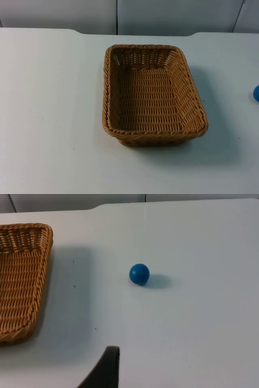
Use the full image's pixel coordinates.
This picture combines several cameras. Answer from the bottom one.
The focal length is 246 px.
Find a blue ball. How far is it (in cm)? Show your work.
Location: (139, 273)
Opposite edges: (134, 283), (144, 264)
Size in the image = sqrt((144 - 134)^2 + (283 - 264)^2) = 21 px
Physical size: about 4.5 cm
Depth = focal length * physical size / size in the image = 246 * 4.5 / 21 = 52.7 cm
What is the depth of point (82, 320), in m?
0.471
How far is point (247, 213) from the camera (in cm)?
70.1
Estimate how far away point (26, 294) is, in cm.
50.1
